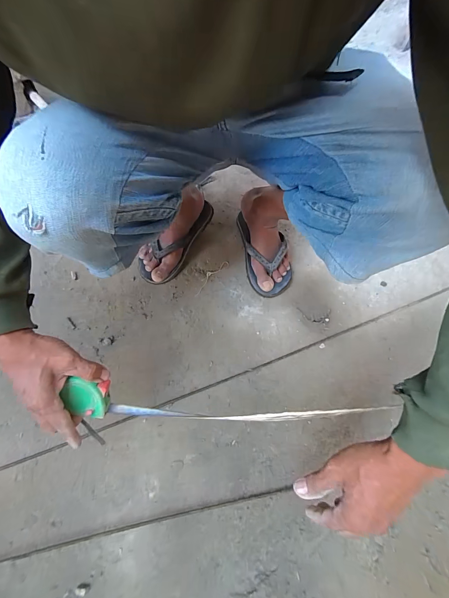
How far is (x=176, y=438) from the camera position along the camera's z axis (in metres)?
0.490

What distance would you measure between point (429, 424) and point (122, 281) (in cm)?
59.1

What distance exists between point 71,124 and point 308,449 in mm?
561

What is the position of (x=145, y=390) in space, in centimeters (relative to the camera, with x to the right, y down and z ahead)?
(-14.7, 17.1, 51.9)

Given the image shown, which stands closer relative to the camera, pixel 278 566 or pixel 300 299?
pixel 278 566

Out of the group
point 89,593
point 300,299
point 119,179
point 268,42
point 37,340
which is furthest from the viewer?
point 300,299

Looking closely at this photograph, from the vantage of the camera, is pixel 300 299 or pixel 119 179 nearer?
pixel 119 179

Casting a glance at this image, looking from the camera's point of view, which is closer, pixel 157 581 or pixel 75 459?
pixel 157 581

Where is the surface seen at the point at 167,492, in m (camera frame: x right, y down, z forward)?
(-0.093, 0.318, 0.454)

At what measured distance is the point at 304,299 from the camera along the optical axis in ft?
2.068

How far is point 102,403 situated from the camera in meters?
0.364

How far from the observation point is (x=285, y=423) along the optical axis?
1.652 feet

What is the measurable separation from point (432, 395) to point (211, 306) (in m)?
0.434

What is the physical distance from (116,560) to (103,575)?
0.023 m

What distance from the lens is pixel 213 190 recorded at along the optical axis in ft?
2.489

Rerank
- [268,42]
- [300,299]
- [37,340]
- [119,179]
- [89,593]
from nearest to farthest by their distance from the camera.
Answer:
[268,42]
[119,179]
[37,340]
[89,593]
[300,299]

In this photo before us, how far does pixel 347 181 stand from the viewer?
0.905ft

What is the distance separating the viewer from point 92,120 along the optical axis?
0.260 metres

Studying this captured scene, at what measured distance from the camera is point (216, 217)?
2.389ft

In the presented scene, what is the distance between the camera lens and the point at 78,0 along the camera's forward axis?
0.175 m

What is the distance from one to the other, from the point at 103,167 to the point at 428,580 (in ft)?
2.292

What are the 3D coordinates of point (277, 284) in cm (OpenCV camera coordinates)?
(11.9, -3.1, 61.4)

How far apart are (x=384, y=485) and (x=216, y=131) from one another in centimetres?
42.9
